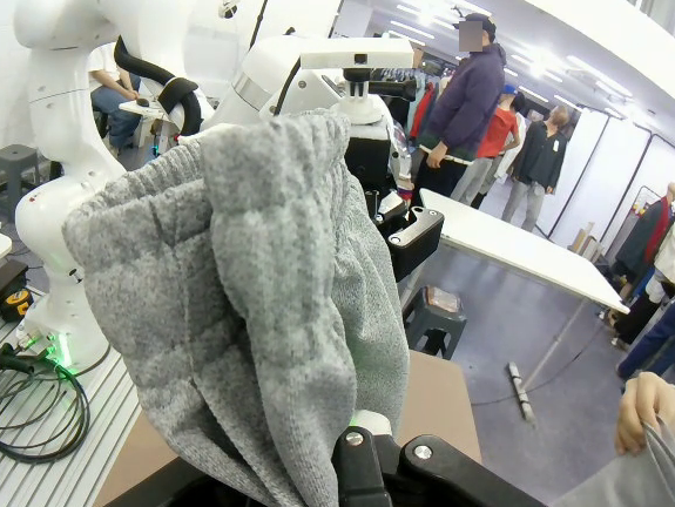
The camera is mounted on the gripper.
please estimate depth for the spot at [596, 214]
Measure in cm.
The depth is 467.7 centimetres.
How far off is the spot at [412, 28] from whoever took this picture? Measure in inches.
Roughly 240.3 inches.
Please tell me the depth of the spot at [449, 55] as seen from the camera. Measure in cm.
Estimated at 600.2 centimetres.
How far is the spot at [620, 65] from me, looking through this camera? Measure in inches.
I'd say 132.0 inches.
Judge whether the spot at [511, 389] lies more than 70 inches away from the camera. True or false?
true
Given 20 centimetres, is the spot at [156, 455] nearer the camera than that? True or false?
false
